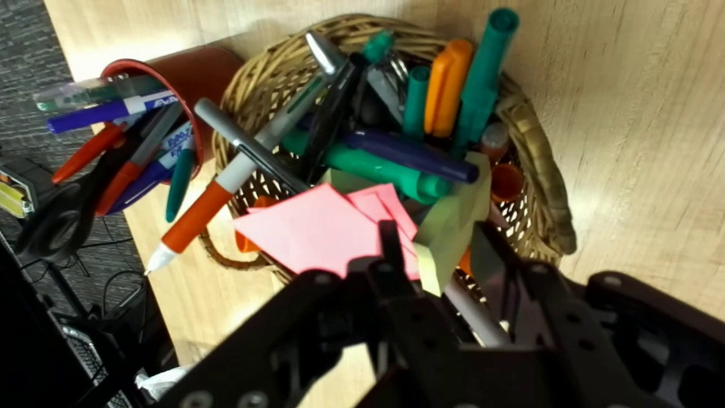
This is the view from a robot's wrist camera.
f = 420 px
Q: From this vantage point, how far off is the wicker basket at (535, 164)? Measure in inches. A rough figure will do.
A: around 5 inches
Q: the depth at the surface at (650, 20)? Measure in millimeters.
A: around 223 millimeters
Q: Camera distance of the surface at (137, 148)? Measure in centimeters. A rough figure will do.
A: around 30 centimeters
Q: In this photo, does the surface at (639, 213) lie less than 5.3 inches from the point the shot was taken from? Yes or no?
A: no
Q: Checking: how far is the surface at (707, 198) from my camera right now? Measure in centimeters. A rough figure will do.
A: around 26 centimeters
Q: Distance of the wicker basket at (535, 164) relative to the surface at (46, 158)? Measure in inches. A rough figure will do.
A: around 105 inches
